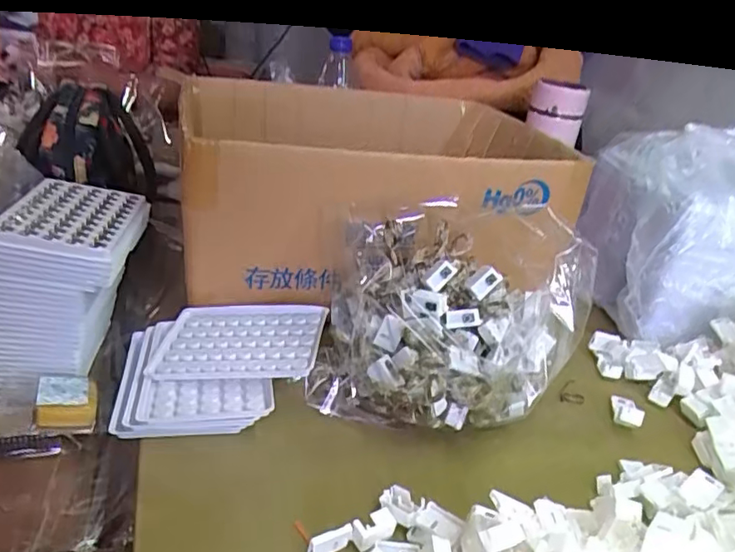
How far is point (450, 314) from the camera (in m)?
0.42
